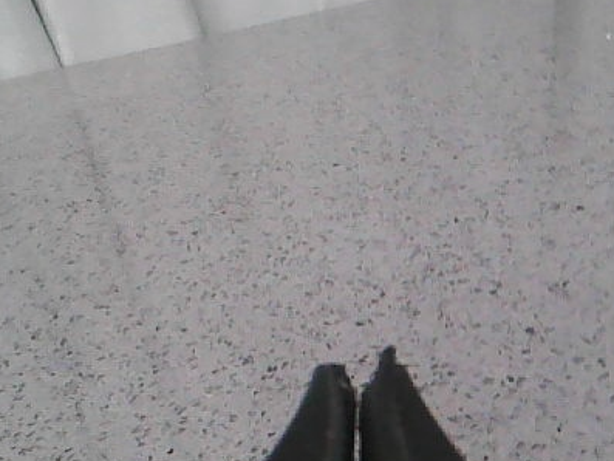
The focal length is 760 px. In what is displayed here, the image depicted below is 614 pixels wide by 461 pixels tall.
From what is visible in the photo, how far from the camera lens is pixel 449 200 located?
12.00 inches

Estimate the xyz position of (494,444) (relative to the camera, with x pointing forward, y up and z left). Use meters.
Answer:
(0.193, -0.054, -0.048)

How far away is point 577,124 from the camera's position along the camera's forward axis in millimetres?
342

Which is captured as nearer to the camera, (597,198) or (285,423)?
(285,423)

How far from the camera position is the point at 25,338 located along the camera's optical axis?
11.03 inches

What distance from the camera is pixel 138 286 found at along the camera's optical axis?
29.5cm

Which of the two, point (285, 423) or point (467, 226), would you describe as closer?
point (285, 423)

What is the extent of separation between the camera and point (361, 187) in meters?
0.33

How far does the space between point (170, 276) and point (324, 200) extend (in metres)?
0.07

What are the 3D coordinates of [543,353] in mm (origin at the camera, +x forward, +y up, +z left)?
(217, -35, -68)

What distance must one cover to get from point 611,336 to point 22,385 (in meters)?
0.18

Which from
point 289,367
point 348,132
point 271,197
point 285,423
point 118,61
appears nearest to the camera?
point 285,423

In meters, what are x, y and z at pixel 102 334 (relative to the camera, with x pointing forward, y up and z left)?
(0.271, -0.036, 0.070)

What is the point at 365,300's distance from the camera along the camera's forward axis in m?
0.26

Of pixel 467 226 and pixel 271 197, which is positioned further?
pixel 271 197

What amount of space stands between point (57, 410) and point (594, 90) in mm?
284

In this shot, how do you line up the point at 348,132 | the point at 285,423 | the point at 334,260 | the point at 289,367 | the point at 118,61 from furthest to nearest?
the point at 118,61, the point at 348,132, the point at 334,260, the point at 289,367, the point at 285,423

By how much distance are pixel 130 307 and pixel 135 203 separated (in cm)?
8.7

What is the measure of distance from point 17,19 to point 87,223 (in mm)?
278

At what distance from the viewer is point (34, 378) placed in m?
0.26

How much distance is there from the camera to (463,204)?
29.9 centimetres

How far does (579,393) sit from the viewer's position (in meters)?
0.20

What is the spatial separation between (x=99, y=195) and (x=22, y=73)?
0.25 m
